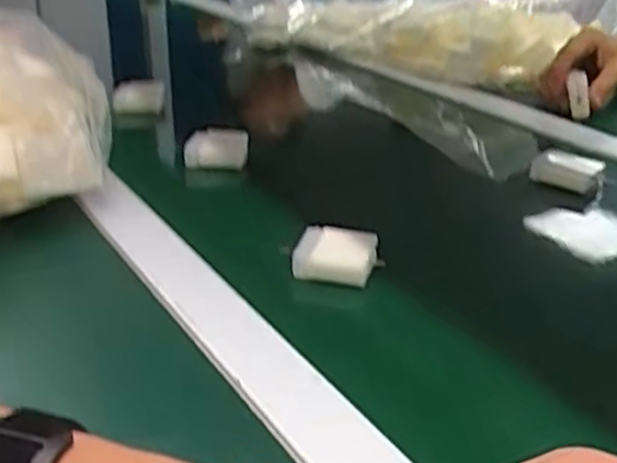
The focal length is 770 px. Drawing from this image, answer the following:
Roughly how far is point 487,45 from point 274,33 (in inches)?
13.33

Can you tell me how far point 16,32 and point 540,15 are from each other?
605 mm

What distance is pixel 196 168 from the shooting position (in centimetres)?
66.9

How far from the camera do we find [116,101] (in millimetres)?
804

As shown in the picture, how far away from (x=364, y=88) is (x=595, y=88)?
0.351 metres

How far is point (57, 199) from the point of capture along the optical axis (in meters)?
0.544

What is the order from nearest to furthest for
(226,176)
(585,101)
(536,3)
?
(226,176), (585,101), (536,3)

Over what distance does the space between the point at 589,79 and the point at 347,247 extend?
0.441 m

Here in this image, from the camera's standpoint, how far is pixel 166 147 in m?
0.861

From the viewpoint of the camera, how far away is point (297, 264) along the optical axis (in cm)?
48.7

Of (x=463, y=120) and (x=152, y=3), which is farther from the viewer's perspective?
(x=152, y=3)

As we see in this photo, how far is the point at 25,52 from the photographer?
58.1 centimetres

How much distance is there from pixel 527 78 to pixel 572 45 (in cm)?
8.8

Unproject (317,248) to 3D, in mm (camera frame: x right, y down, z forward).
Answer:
(6, 11, 492)

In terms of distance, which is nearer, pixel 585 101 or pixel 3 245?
pixel 3 245

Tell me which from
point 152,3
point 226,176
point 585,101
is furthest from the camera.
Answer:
point 152,3

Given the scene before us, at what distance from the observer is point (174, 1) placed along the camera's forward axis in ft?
5.334

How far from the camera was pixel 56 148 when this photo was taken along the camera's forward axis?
0.558m

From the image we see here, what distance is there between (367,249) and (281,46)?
63.3 cm

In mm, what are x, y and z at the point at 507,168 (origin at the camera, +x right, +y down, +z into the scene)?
(257, -81, 985)

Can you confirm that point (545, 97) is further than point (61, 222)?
Yes

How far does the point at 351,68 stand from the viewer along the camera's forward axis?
100.0cm

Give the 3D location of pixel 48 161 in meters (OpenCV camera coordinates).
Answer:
(-0.183, -0.049, 0.545)
